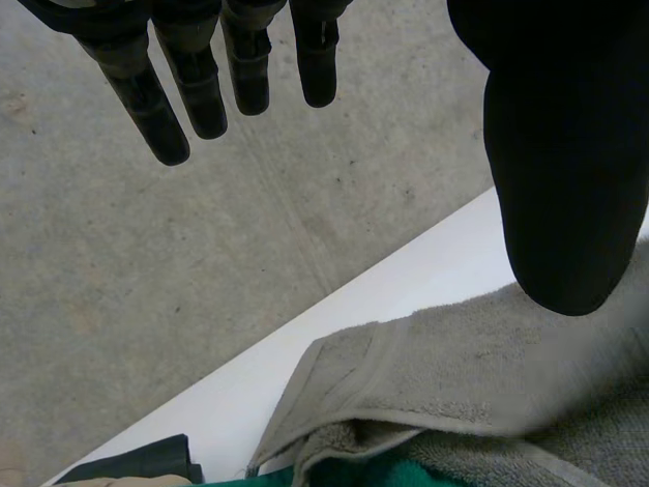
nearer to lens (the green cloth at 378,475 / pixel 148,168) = green cloth at 378,475
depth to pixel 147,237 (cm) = 53.6
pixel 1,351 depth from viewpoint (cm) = 46.8
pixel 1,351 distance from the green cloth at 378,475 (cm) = 47.5
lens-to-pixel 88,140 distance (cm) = 51.0
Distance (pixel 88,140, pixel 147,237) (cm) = 14.0
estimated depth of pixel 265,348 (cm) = 54.8
